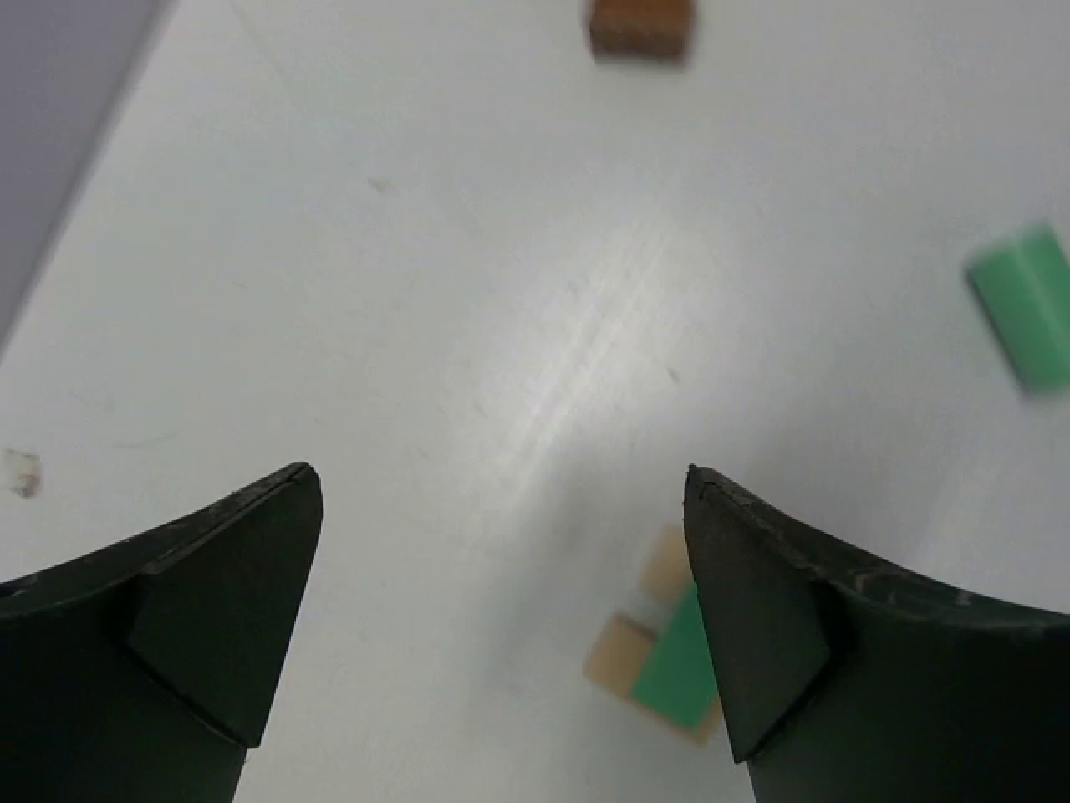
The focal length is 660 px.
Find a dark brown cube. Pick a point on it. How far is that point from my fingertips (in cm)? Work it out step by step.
Where the fingertips would meet: pixel (498, 481), depth ≈ 14.9 cm
Dark brown cube: pixel (652, 29), depth ≈ 28.8 cm
Ahead = object depth - fingertip depth = 28.8 - 14.9 = 13.9 cm
Right of the fingertips ≈ 6.3 cm
Down from the fingertips ≈ -18.4 cm
Distance = √(ahead² + right² + down²) = √(13.9² + 6.3² + (-18.4)²) = 23.9 cm
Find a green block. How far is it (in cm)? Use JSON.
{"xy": [1020, 276], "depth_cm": 25.2}
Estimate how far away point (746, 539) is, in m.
0.107
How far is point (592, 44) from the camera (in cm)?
30.8
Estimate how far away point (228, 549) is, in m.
0.105
